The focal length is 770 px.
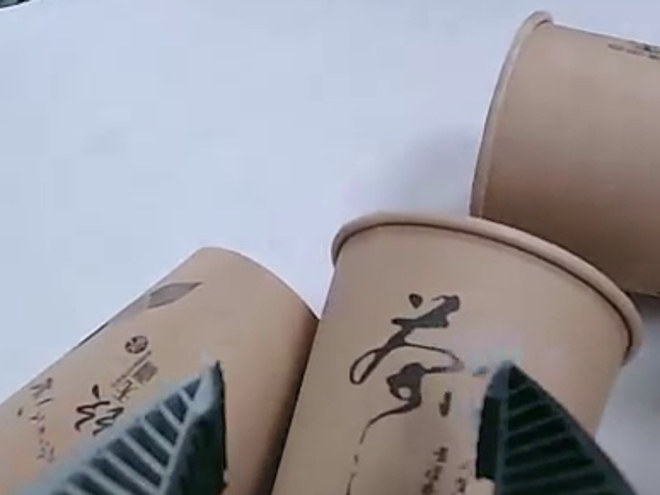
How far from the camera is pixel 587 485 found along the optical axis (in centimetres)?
10.1

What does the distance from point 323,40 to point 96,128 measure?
12.7 centimetres

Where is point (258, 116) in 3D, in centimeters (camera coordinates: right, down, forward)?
(-3.4, -6.2, 36.2)

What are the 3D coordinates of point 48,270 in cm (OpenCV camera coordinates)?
(-12.5, 1.0, 33.5)

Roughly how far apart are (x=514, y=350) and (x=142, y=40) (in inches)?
13.80

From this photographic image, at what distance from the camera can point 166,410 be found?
112 mm

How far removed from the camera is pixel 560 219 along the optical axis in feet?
0.70

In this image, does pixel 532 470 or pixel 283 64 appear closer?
pixel 532 470

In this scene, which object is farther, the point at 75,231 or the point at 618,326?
the point at 75,231

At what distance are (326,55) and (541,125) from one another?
190 mm

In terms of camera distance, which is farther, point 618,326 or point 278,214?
point 278,214

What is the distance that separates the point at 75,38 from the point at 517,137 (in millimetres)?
358

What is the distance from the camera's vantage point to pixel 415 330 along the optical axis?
17.4 centimetres

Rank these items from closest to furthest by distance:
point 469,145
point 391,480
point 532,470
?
point 532,470 → point 391,480 → point 469,145

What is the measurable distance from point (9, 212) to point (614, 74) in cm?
28.4

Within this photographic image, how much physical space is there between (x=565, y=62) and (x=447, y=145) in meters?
0.10

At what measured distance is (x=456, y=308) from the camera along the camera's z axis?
0.570 feet

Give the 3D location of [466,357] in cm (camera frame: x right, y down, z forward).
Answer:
(2.9, 2.4, 16.8)

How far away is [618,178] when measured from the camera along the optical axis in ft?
0.68

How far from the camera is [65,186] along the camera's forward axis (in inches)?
14.58

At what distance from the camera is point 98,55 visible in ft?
1.49

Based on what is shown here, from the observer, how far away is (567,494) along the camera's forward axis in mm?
100

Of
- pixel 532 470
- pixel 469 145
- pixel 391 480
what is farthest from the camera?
pixel 469 145
